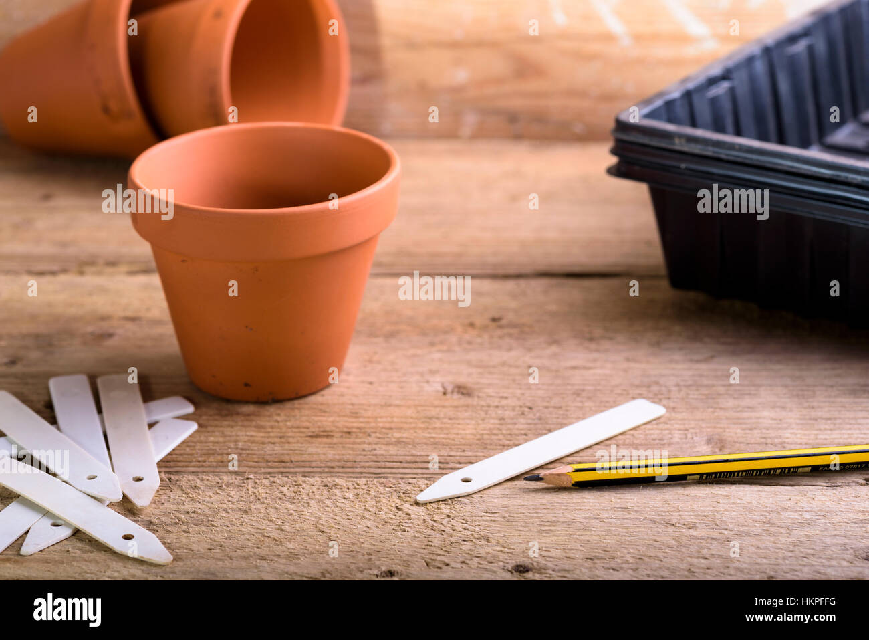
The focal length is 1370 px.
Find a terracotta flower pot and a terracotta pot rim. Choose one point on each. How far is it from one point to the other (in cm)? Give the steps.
Terracotta flower pot: pixel (267, 248), depth ≈ 49.3 cm
Terracotta pot rim: pixel (279, 210), depth ≈ 49.0 cm
Offset across the image ≈ 1.4 cm
Depth offset = 49.3 − 49.0 = 0.3 cm
Distance = √(offset across the image² + depth offset²) = √(1.4² + 0.3²) = 1.4 cm
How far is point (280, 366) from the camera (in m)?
0.532
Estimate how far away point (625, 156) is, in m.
0.593
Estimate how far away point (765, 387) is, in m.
0.554
